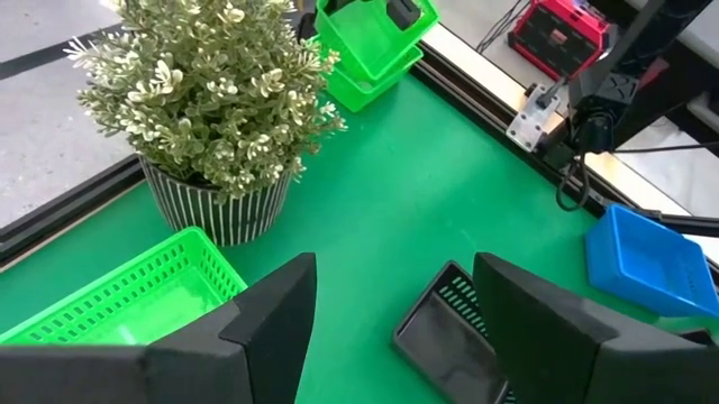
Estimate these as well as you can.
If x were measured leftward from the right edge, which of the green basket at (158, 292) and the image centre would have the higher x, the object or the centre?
the object
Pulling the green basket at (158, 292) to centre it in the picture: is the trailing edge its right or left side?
left
